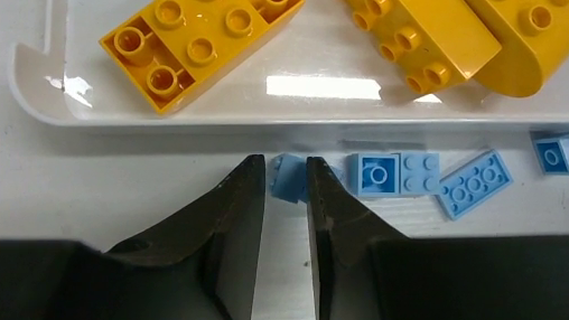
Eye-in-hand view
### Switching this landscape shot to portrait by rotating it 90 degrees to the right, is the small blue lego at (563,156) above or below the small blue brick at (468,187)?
below

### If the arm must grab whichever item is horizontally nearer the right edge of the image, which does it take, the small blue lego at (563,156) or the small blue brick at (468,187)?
the small blue lego

